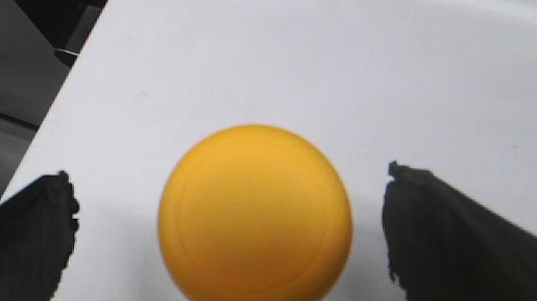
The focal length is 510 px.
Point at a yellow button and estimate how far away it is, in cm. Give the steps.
Pixel: (255, 222)
Opposite edges: (166, 187), (344, 263)
Size in the image = sqrt((344 - 166)^2 + (263 - 187)^2) = 194 px
True size ≈ 3.7 cm
Depth = focal length * true size / size in the image = 510 * 3.7 / 194 = 9.7 cm
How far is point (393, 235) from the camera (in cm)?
11.1
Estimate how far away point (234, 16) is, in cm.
21.0
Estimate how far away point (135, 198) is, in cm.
18.0
